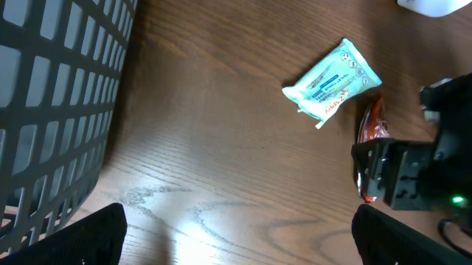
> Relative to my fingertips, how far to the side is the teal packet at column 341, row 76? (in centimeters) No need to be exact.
Roughly 15cm to the right for the teal packet at column 341, row 76.
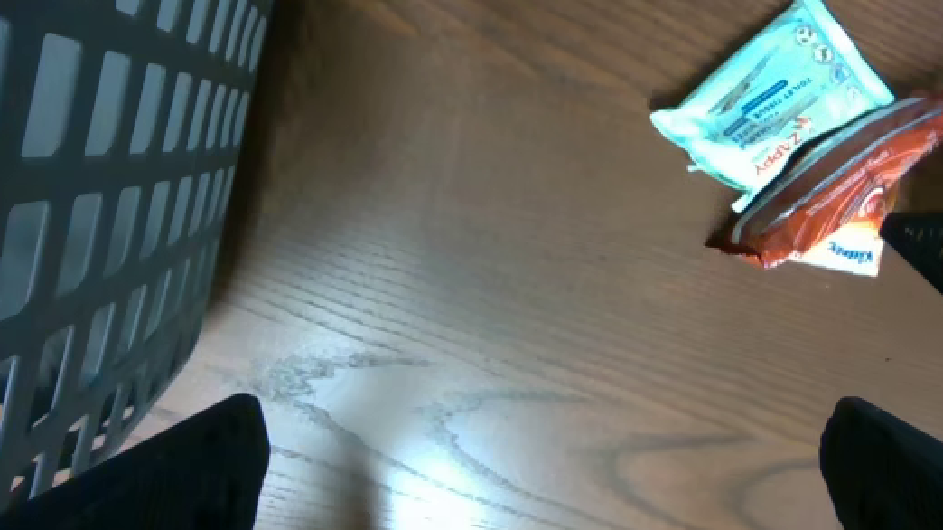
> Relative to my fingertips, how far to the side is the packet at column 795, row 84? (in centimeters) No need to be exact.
Roughly 15cm to the right for the packet at column 795, row 84.
